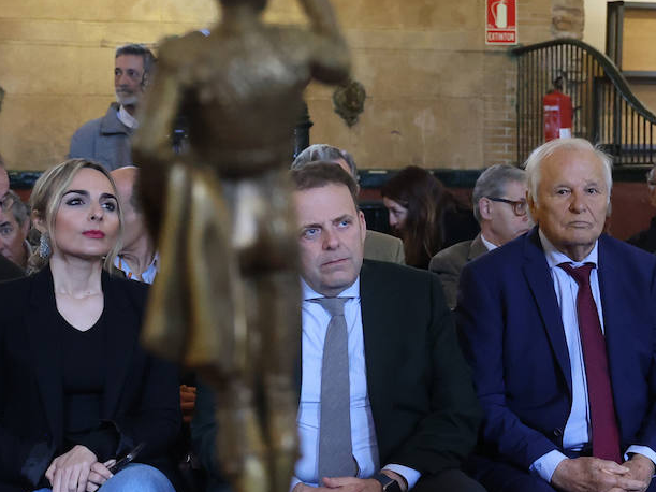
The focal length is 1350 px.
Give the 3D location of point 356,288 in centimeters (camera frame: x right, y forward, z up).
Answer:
(8, 361, -11)

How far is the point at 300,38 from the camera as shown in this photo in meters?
1.30

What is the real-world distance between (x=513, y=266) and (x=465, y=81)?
8.33 meters

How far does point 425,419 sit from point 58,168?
123cm

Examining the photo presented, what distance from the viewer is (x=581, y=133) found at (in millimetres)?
11687

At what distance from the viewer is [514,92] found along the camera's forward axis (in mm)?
12056

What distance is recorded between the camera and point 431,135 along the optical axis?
12.0 metres

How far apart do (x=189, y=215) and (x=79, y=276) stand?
2.46 meters

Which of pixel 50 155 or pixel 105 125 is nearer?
pixel 105 125

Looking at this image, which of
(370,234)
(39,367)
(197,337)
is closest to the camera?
(197,337)

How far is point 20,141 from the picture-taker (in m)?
11.2

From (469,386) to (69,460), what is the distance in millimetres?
1072

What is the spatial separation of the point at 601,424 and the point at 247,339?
104 inches

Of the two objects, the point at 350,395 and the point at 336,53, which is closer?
the point at 336,53

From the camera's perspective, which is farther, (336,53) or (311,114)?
(311,114)

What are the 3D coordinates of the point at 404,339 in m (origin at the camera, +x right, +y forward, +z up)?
(0.20, 3.60, -0.25)

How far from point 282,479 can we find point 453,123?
10889mm

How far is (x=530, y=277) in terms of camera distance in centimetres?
382

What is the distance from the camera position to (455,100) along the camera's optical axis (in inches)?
472

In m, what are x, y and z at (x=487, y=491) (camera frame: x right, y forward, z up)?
(0.42, 3.55, -0.65)

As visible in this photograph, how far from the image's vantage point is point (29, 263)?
491 centimetres

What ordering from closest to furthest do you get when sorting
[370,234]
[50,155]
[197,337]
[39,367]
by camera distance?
[197,337] < [39,367] < [370,234] < [50,155]

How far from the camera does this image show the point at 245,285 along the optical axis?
1.28m
